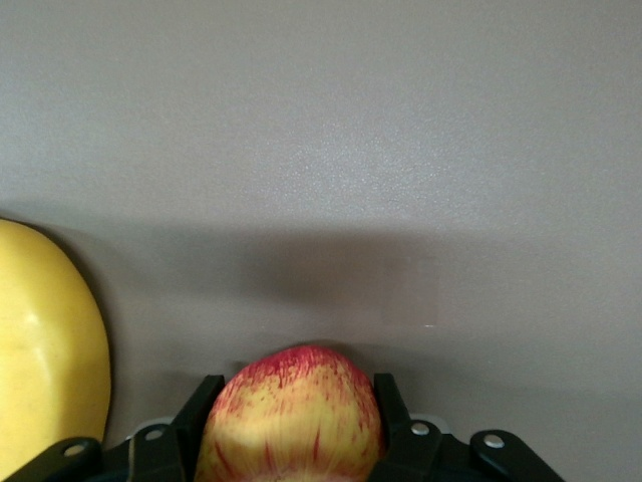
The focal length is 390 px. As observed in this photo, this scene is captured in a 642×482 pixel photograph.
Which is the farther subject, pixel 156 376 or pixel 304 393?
pixel 156 376

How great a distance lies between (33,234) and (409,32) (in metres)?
0.18

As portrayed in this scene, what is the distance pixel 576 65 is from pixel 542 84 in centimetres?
1.5

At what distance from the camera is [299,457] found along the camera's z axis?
11.2cm

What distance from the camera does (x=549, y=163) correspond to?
157mm

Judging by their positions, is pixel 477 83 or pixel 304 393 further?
pixel 477 83

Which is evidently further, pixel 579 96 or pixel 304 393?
pixel 579 96

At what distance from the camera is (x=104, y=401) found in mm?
168

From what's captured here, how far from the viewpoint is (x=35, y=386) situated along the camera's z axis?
0.469 feet

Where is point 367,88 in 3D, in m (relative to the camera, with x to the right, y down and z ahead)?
(0.018, -0.064, 0.159)

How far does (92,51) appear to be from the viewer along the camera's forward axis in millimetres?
165

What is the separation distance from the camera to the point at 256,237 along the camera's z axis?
0.549ft

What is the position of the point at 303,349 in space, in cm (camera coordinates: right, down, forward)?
(-0.8, 3.8, 14.2)

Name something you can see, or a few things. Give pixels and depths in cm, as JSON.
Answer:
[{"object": "banana", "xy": [45, 351], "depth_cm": 14.4}, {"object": "apple", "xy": [292, 416], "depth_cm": 11.7}]

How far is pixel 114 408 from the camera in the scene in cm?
17.8

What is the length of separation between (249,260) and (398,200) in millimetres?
69

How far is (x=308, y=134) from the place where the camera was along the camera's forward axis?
162 millimetres

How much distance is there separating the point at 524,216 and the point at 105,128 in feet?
0.60
